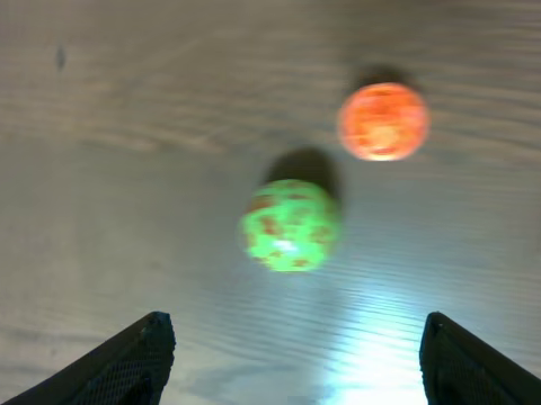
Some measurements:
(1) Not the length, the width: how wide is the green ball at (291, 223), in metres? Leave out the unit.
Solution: 0.062
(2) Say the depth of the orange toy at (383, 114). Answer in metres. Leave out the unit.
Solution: 0.245
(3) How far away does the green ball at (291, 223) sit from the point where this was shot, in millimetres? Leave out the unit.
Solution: 230
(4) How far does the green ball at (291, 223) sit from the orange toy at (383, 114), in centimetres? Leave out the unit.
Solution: 9.6
